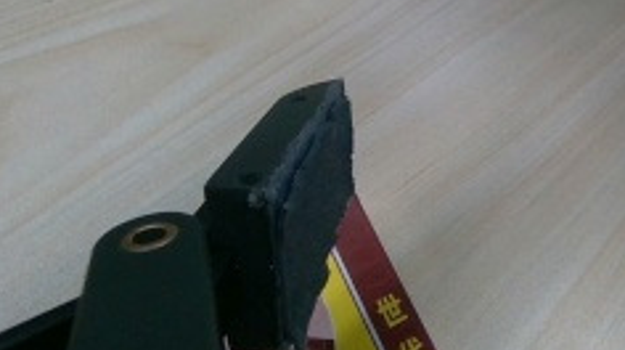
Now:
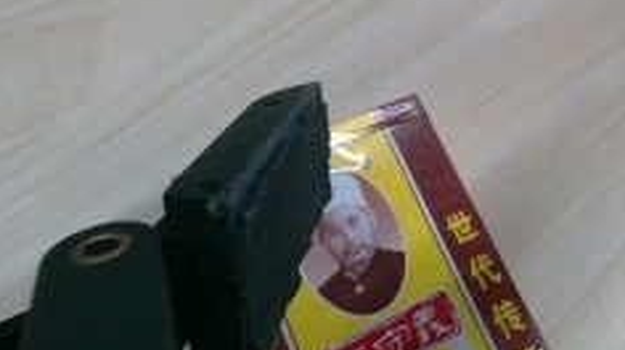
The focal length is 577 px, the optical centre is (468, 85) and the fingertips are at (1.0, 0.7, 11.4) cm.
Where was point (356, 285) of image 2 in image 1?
out of view
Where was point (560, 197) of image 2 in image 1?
[488, 269]
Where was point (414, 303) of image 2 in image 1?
out of view
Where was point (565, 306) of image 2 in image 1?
out of view
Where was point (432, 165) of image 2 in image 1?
[362, 247]
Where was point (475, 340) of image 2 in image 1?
out of view
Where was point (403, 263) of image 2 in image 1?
out of view
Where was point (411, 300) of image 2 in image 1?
out of view
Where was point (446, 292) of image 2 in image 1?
out of view
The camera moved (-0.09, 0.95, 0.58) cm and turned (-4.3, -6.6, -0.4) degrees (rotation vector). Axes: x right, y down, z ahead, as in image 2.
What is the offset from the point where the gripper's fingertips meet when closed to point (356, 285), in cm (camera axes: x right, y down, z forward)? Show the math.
Match in image 1: out of view, so can't triangulate
Depth ≈ 12.0 cm
Right of the camera = (x - centre x) * depth / focal length = (356 - 468) * 12.0 / 577 = -2.3 cm
Down from the camera = (y - centre y) * depth / focal length = (285 - 85) * 12.0 / 577 = 4.2 cm
Offset = (right, down, depth) - fingertips = (-2.3, 4.2, 12.0) - (1.0, 0.7, 11.4) = (-3.3, 3.5, 0.6) cm
Between the fingers? no
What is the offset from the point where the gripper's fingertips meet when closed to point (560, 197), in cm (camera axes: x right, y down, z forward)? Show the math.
Match in image 1: (488, 269)
Lens distortion: small
Corrected for the turn = (488, 269) rotated by (4.3, 6.6, 0.4) degrees = (553, 224)
Disparity in y = 224 - 197 = 27 px
Pixels from centre = 224 - 85 = 139 px
Depth = (focal length * move down - pixels from centre * move ahead) / disparity = (577 * 0.95 - 139 * 0.58) / 27 = (548.15 - 80.62) / 27 = 467.53 / 27 = 17.3 cm
Right of the camera = (x - centre x) * depth / focal length = (560 - 468) * 17.3 / 577 = 2.8 cm
Down from the camera = (y - centre y) * depth / focal length = (197 - 85) * 17.3 / 577 = 3.4 cm
Offset = (right, down, depth) - fingertips = (2.8, 3.4, 17.3) - (1.0, 0.7, 11.4) = (1.8, 2.7, 5.9) cm
Between the fingers? no
